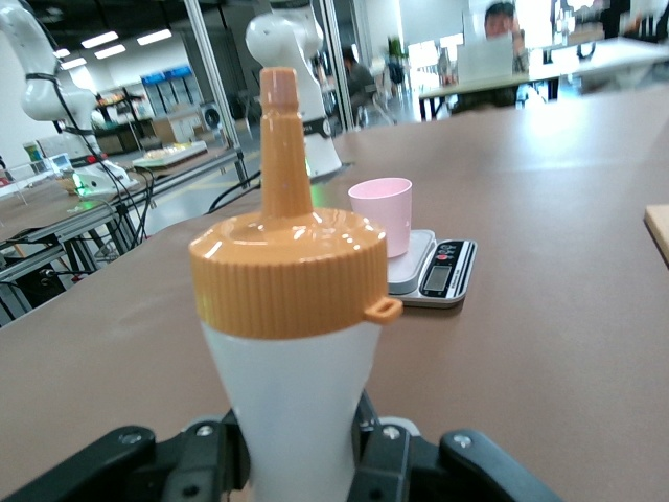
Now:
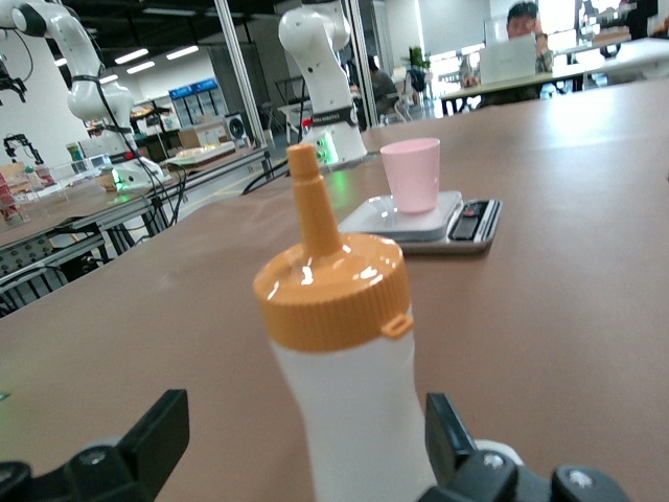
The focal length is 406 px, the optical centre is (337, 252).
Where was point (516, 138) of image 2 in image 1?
[493, 155]
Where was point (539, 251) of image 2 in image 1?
[514, 309]
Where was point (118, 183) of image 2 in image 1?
[80, 188]
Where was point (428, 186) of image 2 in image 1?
[399, 230]
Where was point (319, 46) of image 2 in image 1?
[289, 55]
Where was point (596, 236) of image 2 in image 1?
[572, 292]
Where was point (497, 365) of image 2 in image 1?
hidden
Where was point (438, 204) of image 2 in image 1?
[410, 248]
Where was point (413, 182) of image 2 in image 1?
[383, 228]
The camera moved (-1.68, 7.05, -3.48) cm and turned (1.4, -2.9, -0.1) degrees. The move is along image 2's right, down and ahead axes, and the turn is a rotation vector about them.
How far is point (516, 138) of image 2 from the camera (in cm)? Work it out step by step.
Match in image 1: (493, 155)
Lens distortion: small
With the camera's turn undone = (493, 155) rotated by (-1.4, 2.9, 0.1) degrees = (516, 164)
Parallax in y = 164 - 138 = 26 px
Pixels from centre = 164 - 252 = -88 px
Depth = (focal length · move down - pixels from centre · move ahead) / parallax = (406 · 7.05 - (-88) · (-3.48)) / 26 = (2862.3 - 306.24) / 26 = 2556.06 / 26 = 98.3 cm
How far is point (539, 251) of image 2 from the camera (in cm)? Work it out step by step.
Match in image 1: (514, 309)
Lens distortion: small
With the camera's turn undone = (514, 309) rotated by (-1.4, 2.9, 0.1) degrees = (540, 321)
Parallax in y = 321 - 251 = 70 px
Pixels from centre = 321 - 252 = 69 px
Depth = (focal length · move down - pixels from centre · move ahead) / parallax = (406 · 7.05 - 69 · (-3.48)) / 70 = (2862.3 - (-240.12)) / 70 = 3102.42 / 70 = 44.3 cm
